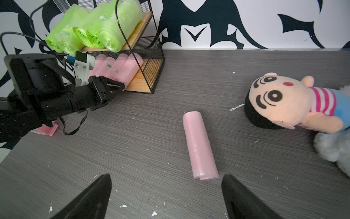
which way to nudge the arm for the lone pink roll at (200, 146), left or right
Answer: Easy: right.
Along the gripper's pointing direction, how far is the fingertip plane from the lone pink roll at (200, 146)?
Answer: 14.2 centimetres in the pointing direction.
